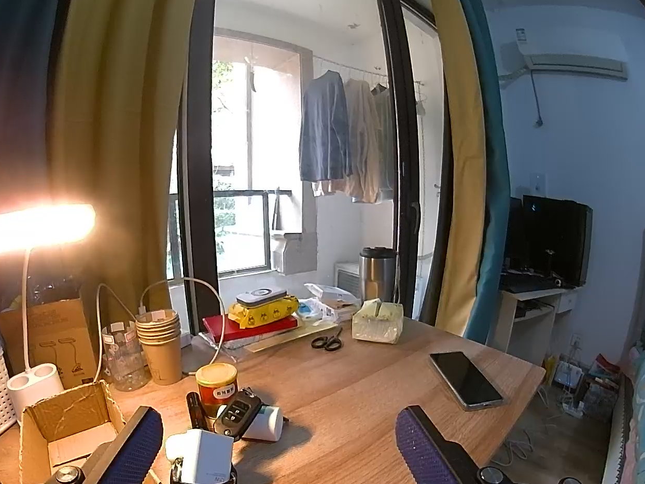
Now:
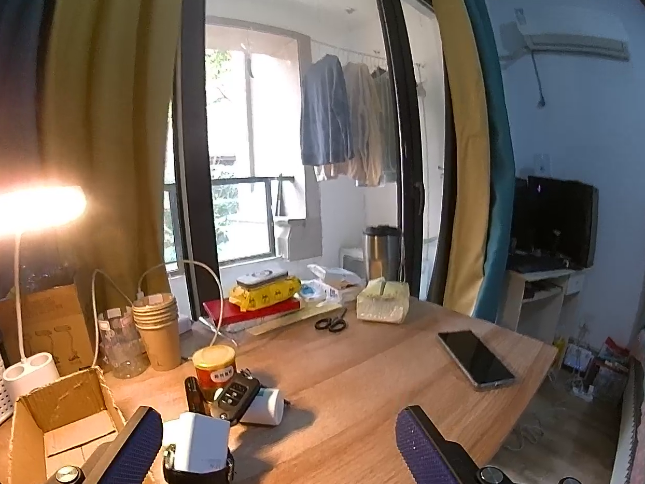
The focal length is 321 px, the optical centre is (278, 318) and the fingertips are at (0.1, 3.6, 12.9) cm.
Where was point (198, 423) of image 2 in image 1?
[203, 439]
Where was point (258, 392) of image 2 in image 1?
[260, 410]
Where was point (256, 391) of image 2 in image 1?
[257, 409]
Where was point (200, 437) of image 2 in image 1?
[205, 452]
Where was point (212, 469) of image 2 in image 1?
[217, 482]
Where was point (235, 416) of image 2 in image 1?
[238, 432]
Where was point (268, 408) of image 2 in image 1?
[268, 425]
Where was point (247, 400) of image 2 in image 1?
[249, 418]
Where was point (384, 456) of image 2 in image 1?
[378, 472]
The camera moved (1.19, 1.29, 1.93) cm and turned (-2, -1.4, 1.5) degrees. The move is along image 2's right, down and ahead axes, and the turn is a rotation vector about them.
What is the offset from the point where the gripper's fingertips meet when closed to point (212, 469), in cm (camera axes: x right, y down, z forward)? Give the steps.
In image 1: (217, 482)
Lens distortion: large, but it has little effect on this depth
With the camera's turn undone = (217, 482) rotated by (2, 1.4, -1.5) degrees = (230, 469)
Disparity in x = 230 - 212 = 18 px
Pixels from centre = 230 - 278 = -48 px
Depth = (focal length × move right - pixels from centre × move ahead) / disparity = (321 × 1.19 - (-48) × 1.93) / 18 = (381.99 - (-92.64)) / 18 = 474.63 / 18 = 26.4 cm
Right of the camera ≈ -6.0 cm
Down from the camera ≈ 13.7 cm
From the fingertips = (right, down, depth) - fingertips = (-6.0, 13.7, 26.4) - (0.1, 3.6, 12.9) = (-6.1, 10.1, 13.5) cm
Would closing now pinch that exact spot? no
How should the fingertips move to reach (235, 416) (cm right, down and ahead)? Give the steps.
In image 1: (238, 432)
Lens distortion: small
With the camera's turn undone = (238, 432) rotated by (2, 1.4, -1.5) degrees = (249, 420)
Disparity in x = 249 - 235 = 14 px
Pixels from centre = 249 - 278 = -29 px
Depth = (focal length × move right - pixels from centre × move ahead) / disparity = (321 × 1.19 - (-29) × 1.93) / 14 = (381.99 - (-55.97)) / 14 = 437.96 / 14 = 31.3 cm
Right of the camera ≈ -4.3 cm
Down from the camera ≈ 9.9 cm
From the fingertips = (right, down, depth) - fingertips = (-4.3, 9.9, 31.3) - (0.1, 3.6, 12.9) = (-4.4, 6.3, 18.4) cm
Would closing now pinch that exact spot? no
